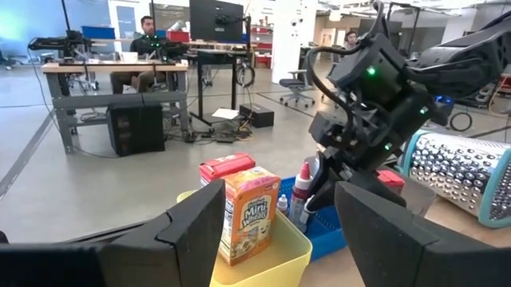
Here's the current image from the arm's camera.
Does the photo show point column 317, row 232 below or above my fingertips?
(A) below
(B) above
A
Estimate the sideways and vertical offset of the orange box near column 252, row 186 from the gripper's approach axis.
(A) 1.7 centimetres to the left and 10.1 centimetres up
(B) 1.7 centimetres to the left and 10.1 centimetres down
B
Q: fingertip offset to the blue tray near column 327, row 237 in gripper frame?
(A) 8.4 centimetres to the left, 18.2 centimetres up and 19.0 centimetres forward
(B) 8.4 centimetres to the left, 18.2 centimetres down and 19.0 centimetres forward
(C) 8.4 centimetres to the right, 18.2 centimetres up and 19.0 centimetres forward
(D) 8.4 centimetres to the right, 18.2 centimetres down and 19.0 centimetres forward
D
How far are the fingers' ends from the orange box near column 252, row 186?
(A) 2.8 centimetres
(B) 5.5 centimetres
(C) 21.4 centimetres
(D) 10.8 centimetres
C
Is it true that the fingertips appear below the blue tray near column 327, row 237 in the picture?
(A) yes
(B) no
B
